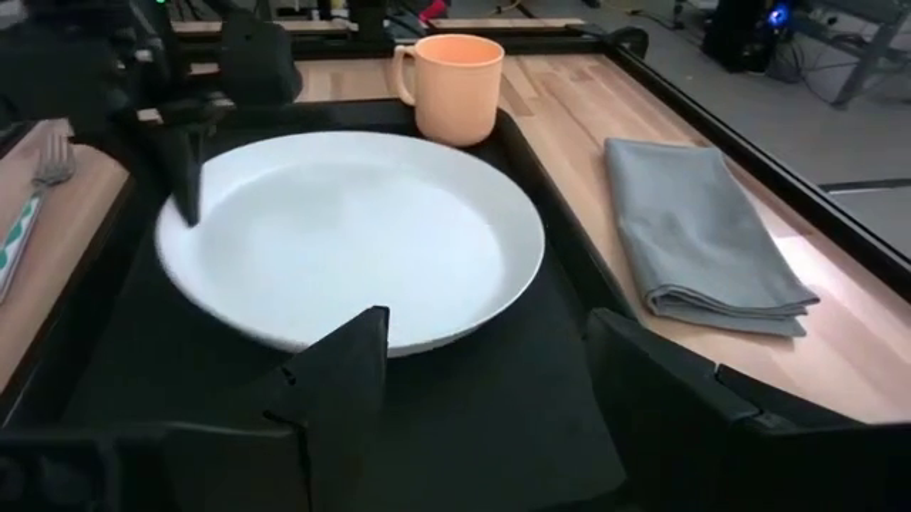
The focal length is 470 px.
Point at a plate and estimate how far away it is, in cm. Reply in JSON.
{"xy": [356, 219], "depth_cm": 37.8}
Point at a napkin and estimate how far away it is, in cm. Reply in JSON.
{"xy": [716, 279], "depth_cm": 33.6}
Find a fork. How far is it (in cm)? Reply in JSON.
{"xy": [54, 168], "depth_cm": 41.7}
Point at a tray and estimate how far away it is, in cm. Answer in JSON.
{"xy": [494, 443], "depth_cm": 24.8}
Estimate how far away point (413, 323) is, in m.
0.30
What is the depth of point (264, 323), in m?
0.28
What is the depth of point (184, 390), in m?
0.26
